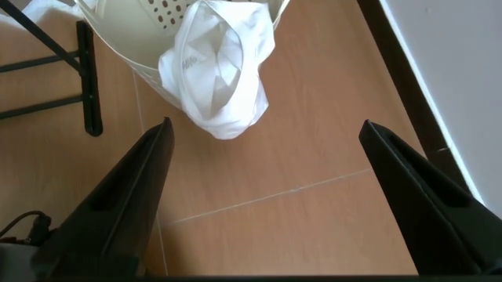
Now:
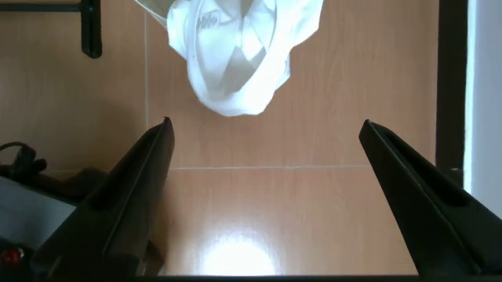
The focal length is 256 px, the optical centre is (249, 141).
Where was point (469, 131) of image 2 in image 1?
[438, 114]
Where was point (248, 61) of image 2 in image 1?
[228, 86]
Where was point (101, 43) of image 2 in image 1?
[102, 122]
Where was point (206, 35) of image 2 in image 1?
[191, 72]
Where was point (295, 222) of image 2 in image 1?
[315, 244]
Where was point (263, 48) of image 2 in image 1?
[237, 70]
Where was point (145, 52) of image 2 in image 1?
[141, 120]
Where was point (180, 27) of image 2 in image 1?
[169, 71]
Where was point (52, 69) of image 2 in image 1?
[60, 153]
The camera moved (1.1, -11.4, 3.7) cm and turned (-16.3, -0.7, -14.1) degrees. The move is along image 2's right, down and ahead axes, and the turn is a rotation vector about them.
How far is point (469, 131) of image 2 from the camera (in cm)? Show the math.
Match in image 1: (438, 114)
Lens distortion: small
Without the rotation = (438, 114) rotated by (16.3, 0.7, 14.1) degrees = (462, 88)
Shift in y = 88 − 131 = -43 px
Pixels from centre = 88 − 141 = -53 px
Depth = (focal length × move down − pixels from centre × move ahead) / shift = (256 × (-11.4) − (-53) × 3.7) / (-43) = (-2918.4 − (-196.1)) / (-43) = -2722.3 / (-43) = 63.3 cm
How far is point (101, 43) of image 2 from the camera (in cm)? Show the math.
Match in image 1: (102, 122)
Lens distortion: small
Without the rotation = (102, 122) rotated by (16.3, 0.7, 14.1) degrees = (113, 7)
Shift in y = 7 − 43 = -36 px
Pixels from centre = 7 − 141 = -134 px
Depth = (focal length × move down − pixels from centre × move ahead) / shift = (256 × (-11.4) − (-134) × 3.7) / (-36) = (-2918.4 − (-495.8)) / (-36) = -2422.6 / (-36) = 67.3 cm
